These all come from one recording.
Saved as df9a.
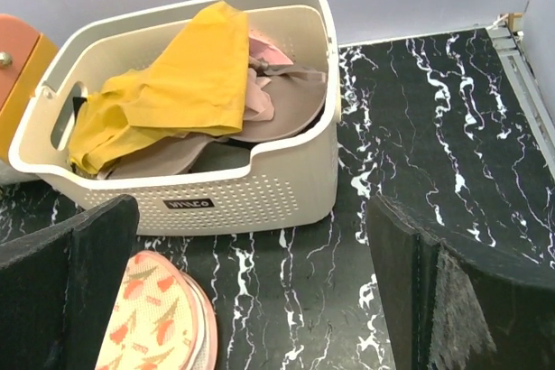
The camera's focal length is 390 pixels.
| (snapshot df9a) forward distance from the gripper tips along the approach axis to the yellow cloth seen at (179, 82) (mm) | 270 |
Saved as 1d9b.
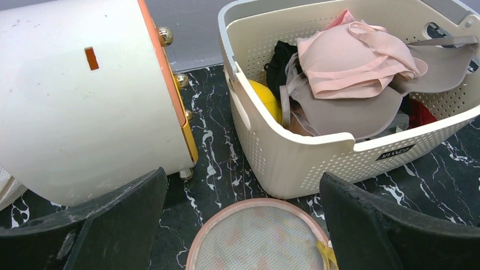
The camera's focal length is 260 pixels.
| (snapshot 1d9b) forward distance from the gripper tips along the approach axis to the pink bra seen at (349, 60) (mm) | 241 |
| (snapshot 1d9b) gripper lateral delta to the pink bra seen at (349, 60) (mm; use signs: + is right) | 145 |
